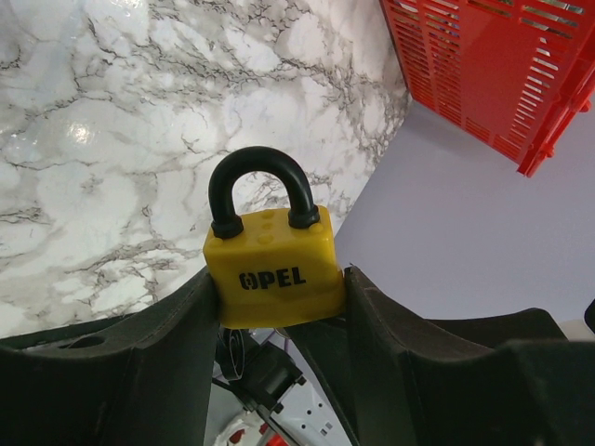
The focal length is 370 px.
- What's the camera-distance offset of the surface at (399, 282) beyond the surface at (336, 71)?
1) 30 cm
2) 20 cm
- 1
- Tell me if the surface at (127, 37) is farther away than the surface at (546, 77).
1) Yes
2) No
- 2
- What's the distance from my viewpoint to the surface at (259, 218)?
1) 22 cm
2) 64 cm
3) 37 cm
4) 13 cm
- 4
- Has the surface at (2, 294) got more than 60 cm of space between it and the camera?
1) Yes
2) No
- 2
